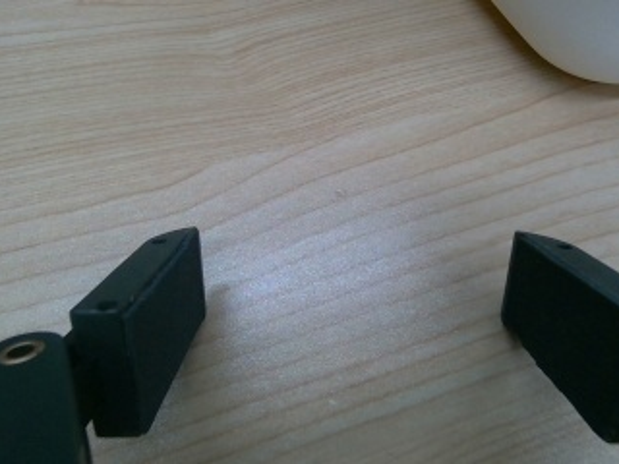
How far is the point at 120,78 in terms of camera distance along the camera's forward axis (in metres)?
0.157

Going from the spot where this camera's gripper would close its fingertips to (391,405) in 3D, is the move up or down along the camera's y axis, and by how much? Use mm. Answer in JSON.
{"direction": "down", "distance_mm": 36}

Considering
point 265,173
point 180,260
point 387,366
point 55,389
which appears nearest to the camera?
point 55,389

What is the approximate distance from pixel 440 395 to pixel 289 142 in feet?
0.302

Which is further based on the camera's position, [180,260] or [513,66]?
[513,66]

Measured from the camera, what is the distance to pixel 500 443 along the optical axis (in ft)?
0.333

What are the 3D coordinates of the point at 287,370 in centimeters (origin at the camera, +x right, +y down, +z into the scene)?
(-0.6, 3.6, 11.0)

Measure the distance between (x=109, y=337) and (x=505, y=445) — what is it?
0.308ft

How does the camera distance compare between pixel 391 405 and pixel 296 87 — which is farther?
pixel 296 87

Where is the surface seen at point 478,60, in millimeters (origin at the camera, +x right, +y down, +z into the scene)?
(66, -67, 163)

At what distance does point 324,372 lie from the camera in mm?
109

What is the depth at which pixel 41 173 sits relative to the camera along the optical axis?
5.41 inches

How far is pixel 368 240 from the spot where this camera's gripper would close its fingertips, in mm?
17

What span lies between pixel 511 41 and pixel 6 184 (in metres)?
0.193

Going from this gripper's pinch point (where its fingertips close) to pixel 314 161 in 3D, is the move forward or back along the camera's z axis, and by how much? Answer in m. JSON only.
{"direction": "forward", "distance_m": 0.028}

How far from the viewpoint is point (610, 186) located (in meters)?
0.133

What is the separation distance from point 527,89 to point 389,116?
54mm

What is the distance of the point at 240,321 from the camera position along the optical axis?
0.116m

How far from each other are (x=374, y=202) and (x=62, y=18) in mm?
146

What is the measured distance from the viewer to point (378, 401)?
0.106 meters

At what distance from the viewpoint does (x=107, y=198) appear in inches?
5.28

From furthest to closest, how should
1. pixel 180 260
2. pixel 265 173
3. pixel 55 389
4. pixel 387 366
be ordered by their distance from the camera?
pixel 265 173
pixel 387 366
pixel 180 260
pixel 55 389

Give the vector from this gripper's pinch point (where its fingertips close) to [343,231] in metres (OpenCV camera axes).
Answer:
(0.000, -0.008, 0.016)

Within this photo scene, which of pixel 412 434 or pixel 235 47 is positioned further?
pixel 235 47

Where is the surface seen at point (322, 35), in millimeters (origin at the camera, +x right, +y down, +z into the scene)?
(5, -80, 170)

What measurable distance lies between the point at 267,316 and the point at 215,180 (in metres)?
0.049

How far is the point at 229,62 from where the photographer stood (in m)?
0.162
